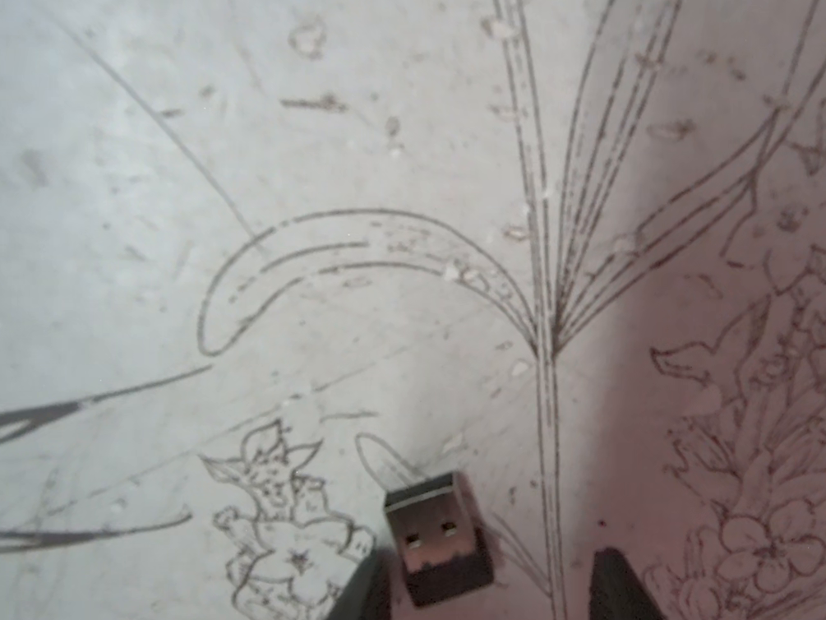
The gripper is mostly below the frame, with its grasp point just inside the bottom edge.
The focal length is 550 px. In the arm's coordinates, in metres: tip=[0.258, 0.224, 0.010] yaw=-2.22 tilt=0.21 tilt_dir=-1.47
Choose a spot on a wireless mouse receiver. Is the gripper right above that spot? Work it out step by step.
Wireless mouse receiver: pixel (440, 539)
Spot straight below the gripper: (494, 576)
Error right in the picture: about -0.009 m
Error up in the picture: about 0.009 m
Picture right, in the arm's axes = (cos(yaw), sin(yaw)) = (cos(-2.22), sin(-2.22)) = (-0.605, -0.797)
Picture up, in the arm's axes = (-sin(yaw), cos(yaw)) = (0.797, -0.605)
Move = error right * picture right + error up * picture up = -0.009 * (-0.605, -0.797) + 0.009 * (0.797, -0.605) = (0.013, 0.002) m
Target = tip + move = (0.258, 0.224) + (0.013, 0.002) = (0.271, 0.226) m
Distance to move = sqrt(0.013^2 + 0.002^2) = 0.013 m
Lined up (within 0.02 m)? 0.013 < 0.02, so yes
